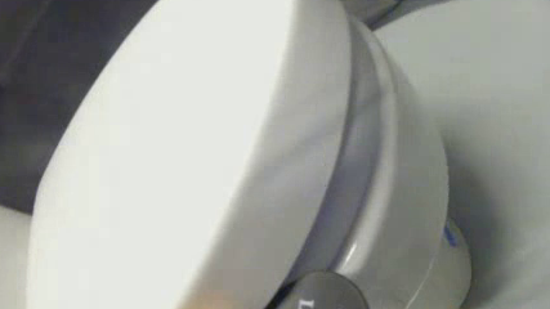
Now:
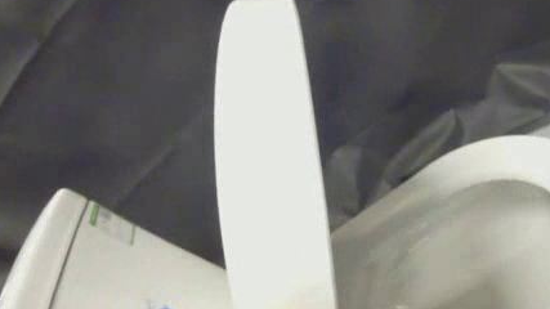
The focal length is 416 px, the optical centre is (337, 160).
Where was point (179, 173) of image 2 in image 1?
[4, 123]
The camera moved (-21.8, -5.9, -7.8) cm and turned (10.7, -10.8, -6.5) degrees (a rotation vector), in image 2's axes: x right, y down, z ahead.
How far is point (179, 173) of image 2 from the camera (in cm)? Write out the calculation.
In image 1: (4, 123)
Lens distortion: too large to triangulate
Estimated depth ≈ 88.7 cm
